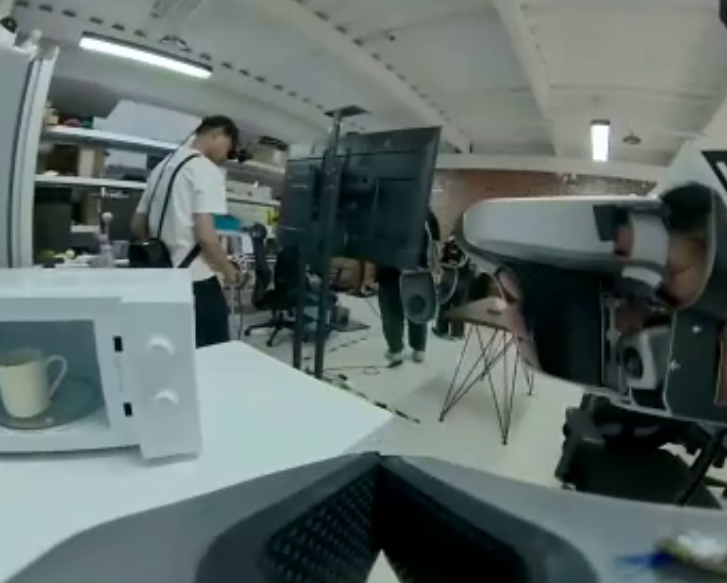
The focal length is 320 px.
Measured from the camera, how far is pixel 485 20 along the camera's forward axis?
194.7 centimetres

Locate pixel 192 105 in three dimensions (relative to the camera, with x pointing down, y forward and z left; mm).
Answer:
(-2246, 3474, 2146)

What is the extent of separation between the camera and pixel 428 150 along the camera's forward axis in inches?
56.47

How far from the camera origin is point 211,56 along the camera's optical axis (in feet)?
9.934

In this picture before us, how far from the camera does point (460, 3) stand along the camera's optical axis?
1828 millimetres

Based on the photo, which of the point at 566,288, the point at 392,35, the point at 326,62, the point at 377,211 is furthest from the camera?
the point at 326,62

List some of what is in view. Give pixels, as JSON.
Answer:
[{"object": "white microwave", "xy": [69, 369]}, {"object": "pale cup", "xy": [26, 381]}]

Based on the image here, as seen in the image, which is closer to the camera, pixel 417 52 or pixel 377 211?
pixel 377 211

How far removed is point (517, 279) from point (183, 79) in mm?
4551

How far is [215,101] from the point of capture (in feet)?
11.996

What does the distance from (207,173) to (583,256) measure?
62.04 inches

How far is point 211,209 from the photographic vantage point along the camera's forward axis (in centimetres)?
139.4

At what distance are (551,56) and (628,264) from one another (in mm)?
3328

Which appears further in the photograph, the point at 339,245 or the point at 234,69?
the point at 234,69

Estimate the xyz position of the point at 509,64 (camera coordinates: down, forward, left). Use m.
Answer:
(-2.179, 2.473, -1.313)

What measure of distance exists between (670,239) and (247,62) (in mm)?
4297

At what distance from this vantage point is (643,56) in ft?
5.564

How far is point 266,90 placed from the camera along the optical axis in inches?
149.33
